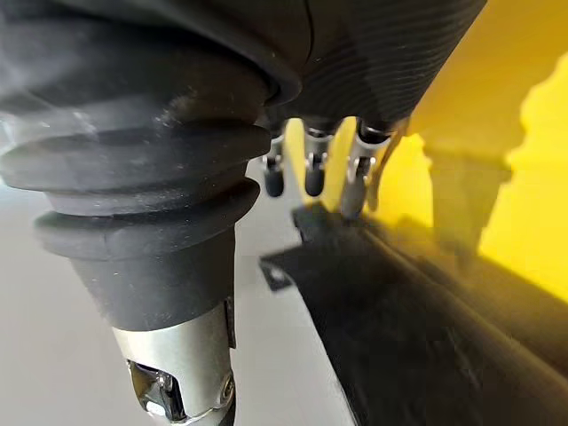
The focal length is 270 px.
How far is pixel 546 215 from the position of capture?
10.8cm

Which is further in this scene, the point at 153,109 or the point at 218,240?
the point at 218,240

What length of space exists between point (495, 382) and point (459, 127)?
0.11 m

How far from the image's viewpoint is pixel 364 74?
8.1 centimetres

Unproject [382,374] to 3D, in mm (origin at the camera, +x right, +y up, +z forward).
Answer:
(42, -61, 109)

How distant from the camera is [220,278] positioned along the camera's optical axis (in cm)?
7.6

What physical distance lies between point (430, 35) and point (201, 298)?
90 millimetres

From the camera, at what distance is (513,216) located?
12.2 cm

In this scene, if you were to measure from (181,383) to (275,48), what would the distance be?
3.75 inches

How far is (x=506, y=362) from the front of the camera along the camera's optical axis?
0.10 meters

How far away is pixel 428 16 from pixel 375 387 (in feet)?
0.39

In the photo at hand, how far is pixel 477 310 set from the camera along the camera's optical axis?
0.462ft

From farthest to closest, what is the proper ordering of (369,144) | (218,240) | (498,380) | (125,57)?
(369,144) → (498,380) → (218,240) → (125,57)

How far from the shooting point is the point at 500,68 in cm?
10.9

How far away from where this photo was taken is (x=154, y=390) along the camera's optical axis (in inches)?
3.28

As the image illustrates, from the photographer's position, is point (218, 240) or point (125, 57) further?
point (218, 240)

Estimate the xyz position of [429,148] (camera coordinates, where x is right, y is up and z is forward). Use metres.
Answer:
(0.088, 0.044, 0.155)

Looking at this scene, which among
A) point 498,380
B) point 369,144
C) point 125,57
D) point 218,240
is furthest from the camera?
point 369,144

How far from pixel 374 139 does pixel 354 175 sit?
0.04 meters

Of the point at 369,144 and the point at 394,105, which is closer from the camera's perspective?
the point at 394,105

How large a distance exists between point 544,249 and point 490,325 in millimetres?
40

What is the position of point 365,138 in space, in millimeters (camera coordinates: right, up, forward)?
(46, 45, 140)

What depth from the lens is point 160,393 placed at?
0.08 m
